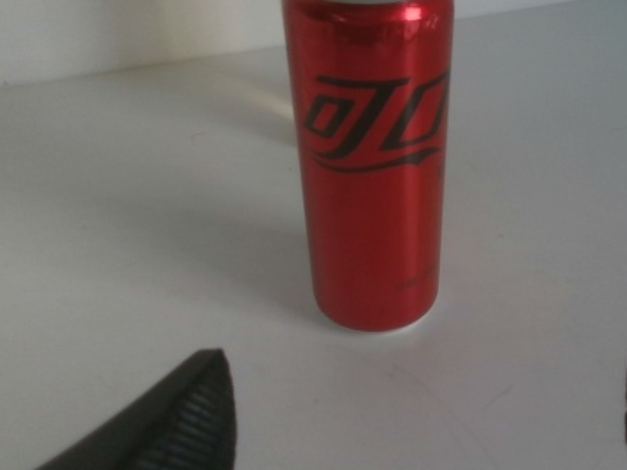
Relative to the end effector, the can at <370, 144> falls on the left.
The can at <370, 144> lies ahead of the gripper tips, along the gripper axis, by 110 millimeters.
